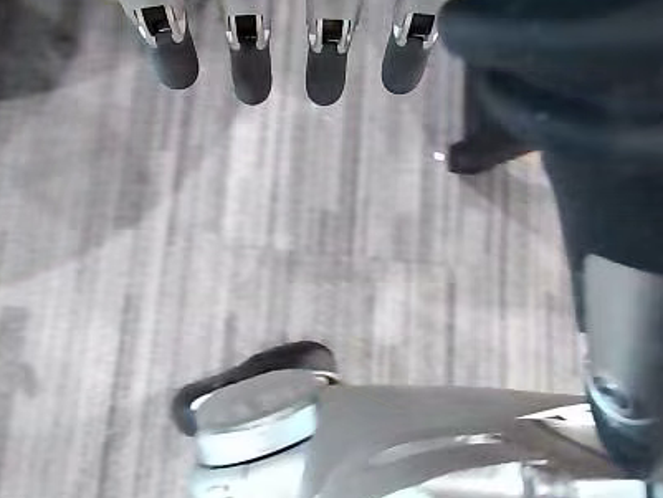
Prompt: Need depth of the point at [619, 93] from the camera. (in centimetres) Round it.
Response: 6 centimetres

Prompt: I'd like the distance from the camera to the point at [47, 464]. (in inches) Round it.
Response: 22 inches

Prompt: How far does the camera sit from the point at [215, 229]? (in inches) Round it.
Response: 24 inches

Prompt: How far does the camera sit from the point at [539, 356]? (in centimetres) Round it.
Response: 70 centimetres

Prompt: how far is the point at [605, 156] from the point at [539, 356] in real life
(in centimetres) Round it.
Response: 70 centimetres

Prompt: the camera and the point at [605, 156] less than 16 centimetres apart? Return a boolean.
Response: true

